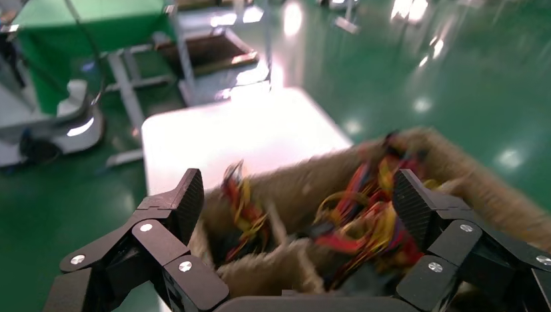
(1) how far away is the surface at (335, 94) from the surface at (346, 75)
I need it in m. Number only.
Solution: 0.34
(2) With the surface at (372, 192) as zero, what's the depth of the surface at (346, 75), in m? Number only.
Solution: 2.18
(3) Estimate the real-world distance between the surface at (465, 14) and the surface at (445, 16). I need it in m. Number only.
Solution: 0.31
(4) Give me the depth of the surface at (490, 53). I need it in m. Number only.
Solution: 2.91
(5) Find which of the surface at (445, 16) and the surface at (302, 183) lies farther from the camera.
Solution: surface at (445, 16)
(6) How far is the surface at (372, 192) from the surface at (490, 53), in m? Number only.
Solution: 3.40
